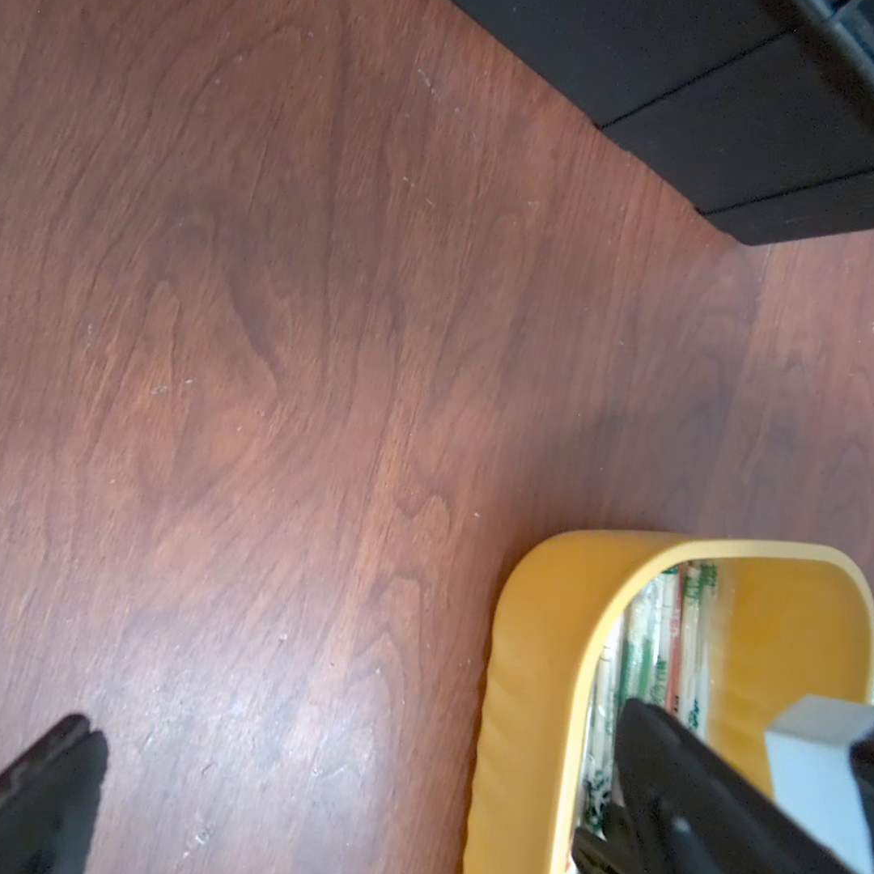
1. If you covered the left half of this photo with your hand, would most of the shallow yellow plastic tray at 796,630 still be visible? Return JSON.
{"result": "yes"}
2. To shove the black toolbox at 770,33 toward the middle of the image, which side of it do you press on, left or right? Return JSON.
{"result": "right"}
